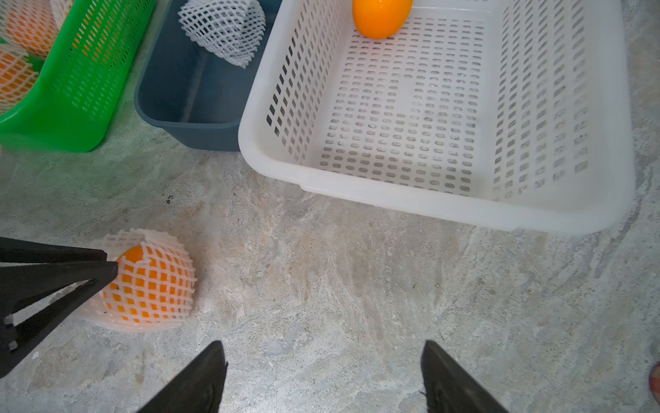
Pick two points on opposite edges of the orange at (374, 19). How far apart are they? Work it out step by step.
Real size ~ 6.6 cm
Edges: (354, 19), (406, 19)
Size in pixels = 406 - 354 = 52 px
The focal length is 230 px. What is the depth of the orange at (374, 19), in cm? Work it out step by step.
Depth = focal length * real size / size in pixels = 230 * 6.6 / 52 = 29.2 cm
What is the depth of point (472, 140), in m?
0.266
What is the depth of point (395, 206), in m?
0.160
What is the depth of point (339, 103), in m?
0.299
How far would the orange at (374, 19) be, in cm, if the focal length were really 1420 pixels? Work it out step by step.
Depth = focal length * real size / size in pixels = 1420 * 6.6 / 52 = 180.2 cm
